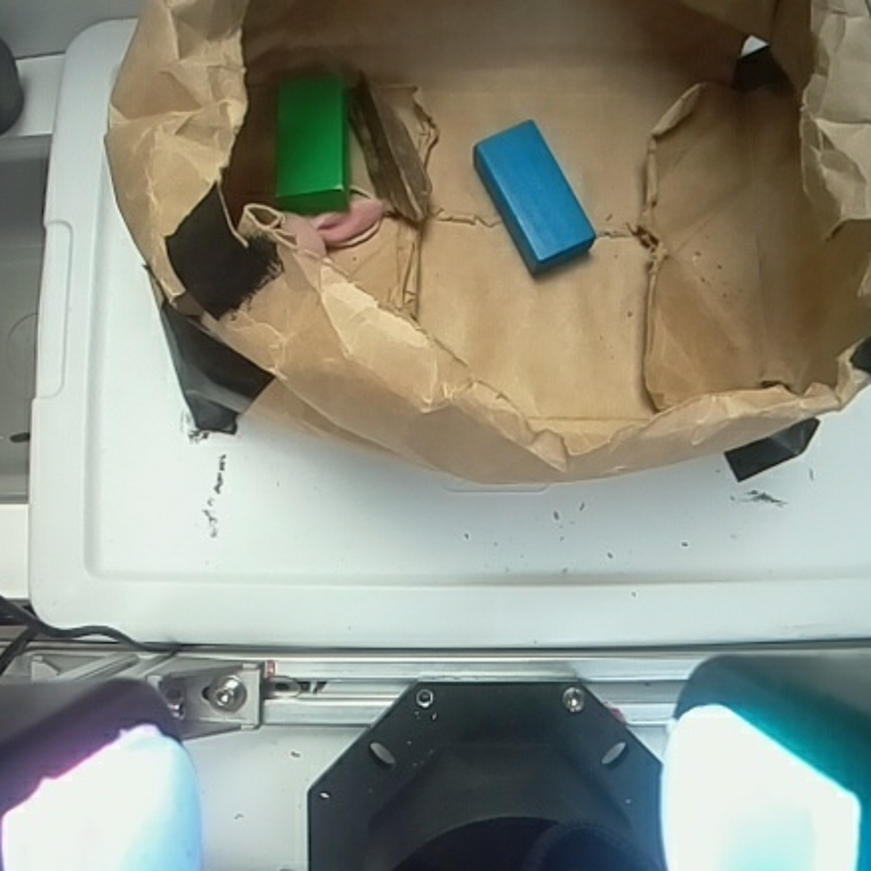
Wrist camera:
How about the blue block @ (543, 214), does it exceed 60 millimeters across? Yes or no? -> No.
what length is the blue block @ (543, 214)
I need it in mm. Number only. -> 64
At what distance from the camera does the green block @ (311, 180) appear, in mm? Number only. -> 271
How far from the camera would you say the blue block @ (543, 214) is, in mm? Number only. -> 278
